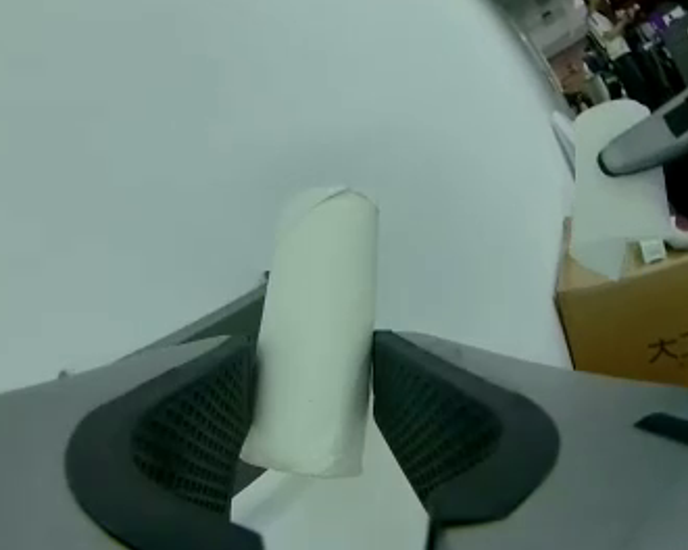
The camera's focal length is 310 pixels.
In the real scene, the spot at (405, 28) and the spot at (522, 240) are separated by 625 millimeters, point to point.
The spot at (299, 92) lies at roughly 331 millimeters from the camera.
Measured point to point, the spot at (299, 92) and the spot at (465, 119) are 544 millimeters apart.
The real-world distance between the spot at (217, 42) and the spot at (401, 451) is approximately 381 millimeters.
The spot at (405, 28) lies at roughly 602 millimeters from the camera.
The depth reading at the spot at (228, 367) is 104 millimeters.
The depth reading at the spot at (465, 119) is 700 millimeters.
